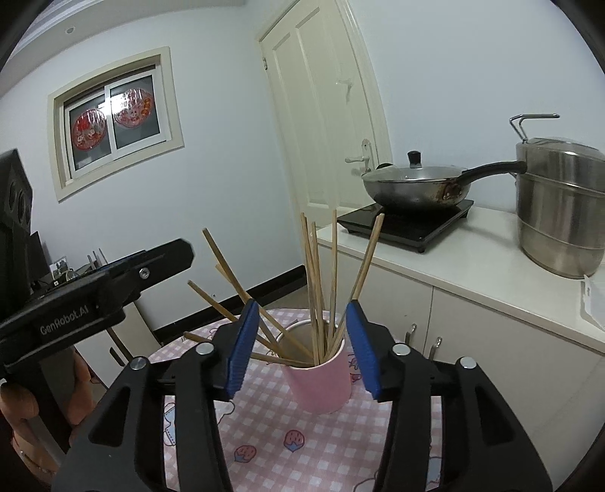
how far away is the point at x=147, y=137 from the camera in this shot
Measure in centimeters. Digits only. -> 123.0
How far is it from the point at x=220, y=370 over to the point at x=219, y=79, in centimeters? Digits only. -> 181.5
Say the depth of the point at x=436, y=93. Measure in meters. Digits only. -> 0.573
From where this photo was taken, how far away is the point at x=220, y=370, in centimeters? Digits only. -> 6.7
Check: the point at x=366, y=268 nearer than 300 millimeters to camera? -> Yes.
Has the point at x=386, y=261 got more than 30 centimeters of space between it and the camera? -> Yes.
